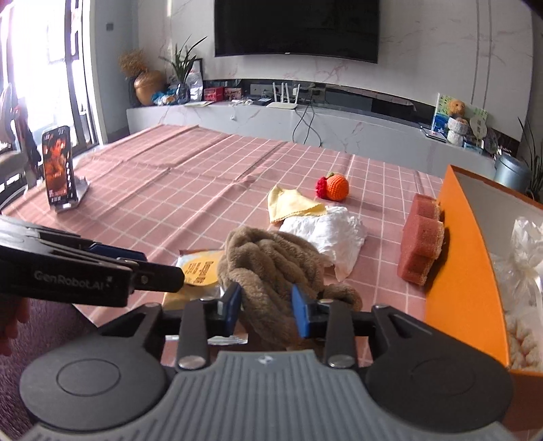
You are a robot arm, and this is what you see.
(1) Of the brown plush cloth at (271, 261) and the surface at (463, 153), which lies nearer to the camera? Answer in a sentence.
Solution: In this photo, of the brown plush cloth at (271, 261) and the surface at (463, 153), the one closer to the camera is the brown plush cloth at (271, 261).
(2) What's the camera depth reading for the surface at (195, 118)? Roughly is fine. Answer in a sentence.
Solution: From where the picture was taken, the surface at (195, 118) is about 1.8 meters away.
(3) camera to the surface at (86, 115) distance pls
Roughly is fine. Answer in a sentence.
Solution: The distance between the lens and the surface at (86, 115) is 2.0 meters.
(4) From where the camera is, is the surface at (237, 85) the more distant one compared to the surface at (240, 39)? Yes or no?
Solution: yes
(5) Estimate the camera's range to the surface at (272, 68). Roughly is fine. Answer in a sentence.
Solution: From the viewpoint of this photo, the surface at (272, 68) is 1.6 meters away.
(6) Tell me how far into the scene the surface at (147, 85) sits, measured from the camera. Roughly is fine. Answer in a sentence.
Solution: Looking through the camera, the surface at (147, 85) is about 1.9 meters away.
